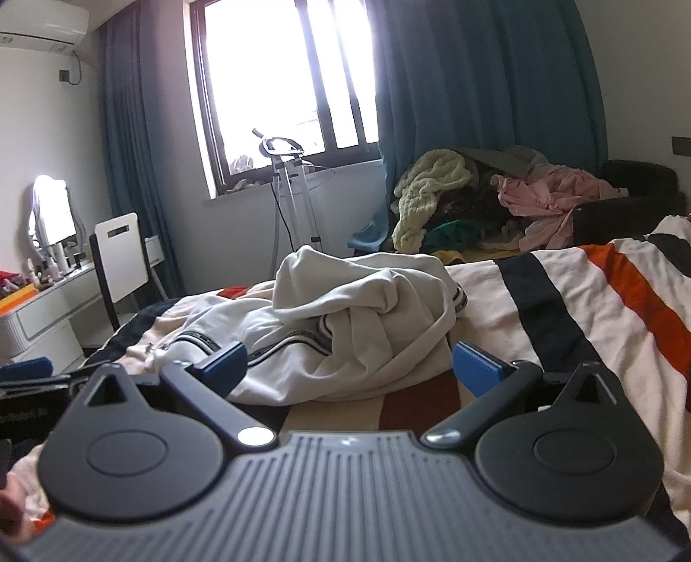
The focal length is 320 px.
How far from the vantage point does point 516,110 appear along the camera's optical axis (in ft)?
4.726

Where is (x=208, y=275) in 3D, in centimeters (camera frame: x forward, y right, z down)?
(195.3, -93.4, 3.0)

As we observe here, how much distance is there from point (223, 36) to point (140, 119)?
78.1cm

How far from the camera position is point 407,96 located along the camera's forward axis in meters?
1.468

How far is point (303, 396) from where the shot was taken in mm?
337

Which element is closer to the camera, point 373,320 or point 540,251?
point 373,320

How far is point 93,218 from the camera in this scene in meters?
1.599

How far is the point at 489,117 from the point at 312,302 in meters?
1.555

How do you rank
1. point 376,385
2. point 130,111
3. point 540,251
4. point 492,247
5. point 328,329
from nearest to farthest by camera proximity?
point 376,385 < point 328,329 < point 540,251 < point 492,247 < point 130,111

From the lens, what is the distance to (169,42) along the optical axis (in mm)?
1508

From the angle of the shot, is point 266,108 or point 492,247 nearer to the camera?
point 492,247

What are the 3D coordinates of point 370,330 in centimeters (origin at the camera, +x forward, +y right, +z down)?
(37.1, 2.1, 7.0)

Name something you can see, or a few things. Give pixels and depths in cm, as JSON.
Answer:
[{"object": "hoodie", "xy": [346, 329], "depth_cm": 38.3}]

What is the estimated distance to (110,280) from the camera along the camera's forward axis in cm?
114.6

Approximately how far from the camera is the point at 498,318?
45.8 centimetres

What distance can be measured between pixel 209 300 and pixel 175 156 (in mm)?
1654

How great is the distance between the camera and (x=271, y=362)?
40.9 centimetres

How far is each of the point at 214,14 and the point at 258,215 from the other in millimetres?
1517
